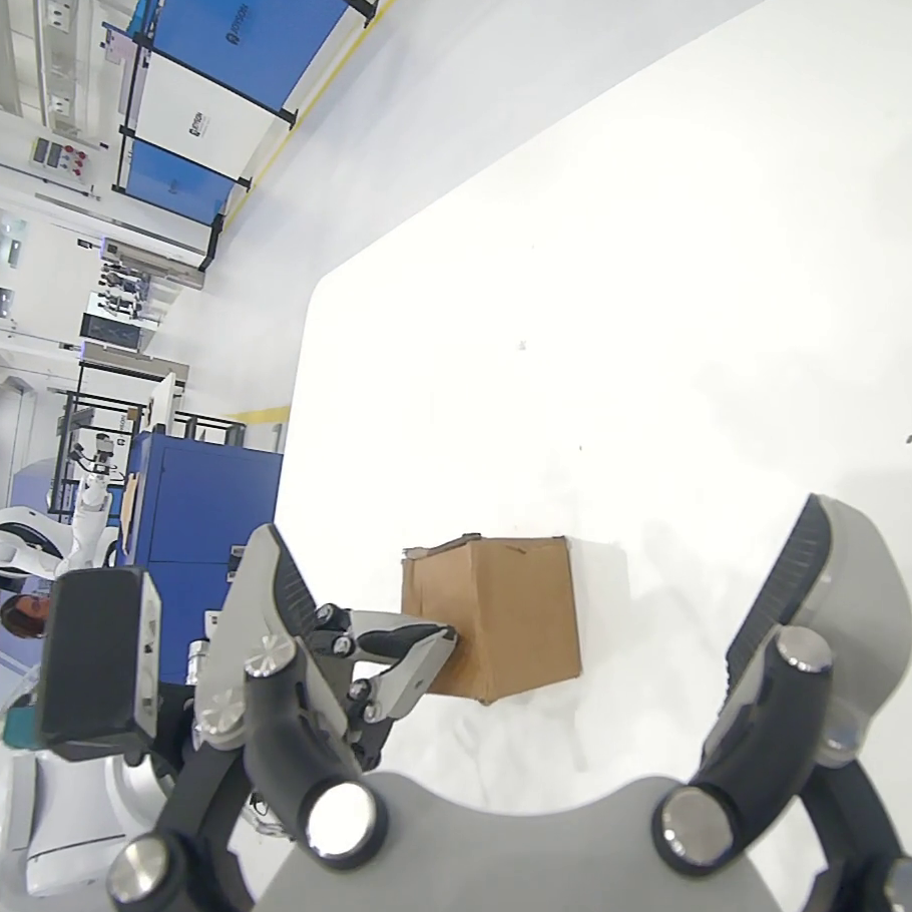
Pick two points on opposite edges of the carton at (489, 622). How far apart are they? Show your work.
Physical size ≈ 8.7 cm
Endpoints: (481, 536), (497, 699)
Size in pixels = √((497 − 481)² + (699 − 536)²) = 164 px
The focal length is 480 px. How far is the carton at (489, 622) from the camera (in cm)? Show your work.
Depth = focal length × physical size ÷ size in pixels = 480 × 8.7 ÷ 164 = 25.5 cm
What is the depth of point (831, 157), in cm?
22.2
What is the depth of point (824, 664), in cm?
6.9
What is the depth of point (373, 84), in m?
2.715
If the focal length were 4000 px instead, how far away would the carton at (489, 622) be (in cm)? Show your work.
Depth = focal length × physical size ÷ size in pixels = 4000 × 8.7 ÷ 164 = 212.2 cm
